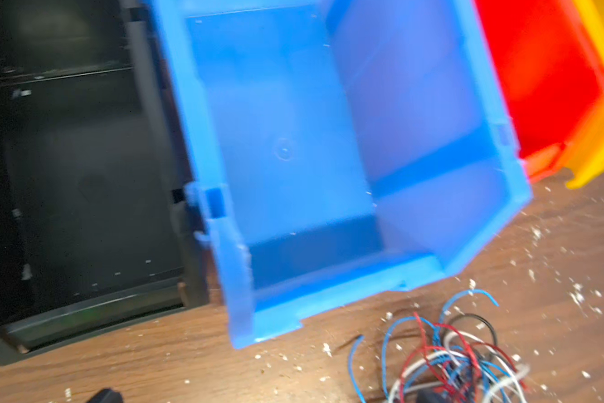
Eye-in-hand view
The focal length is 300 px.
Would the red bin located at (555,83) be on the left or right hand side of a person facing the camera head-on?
left
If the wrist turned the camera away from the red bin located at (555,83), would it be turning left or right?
left
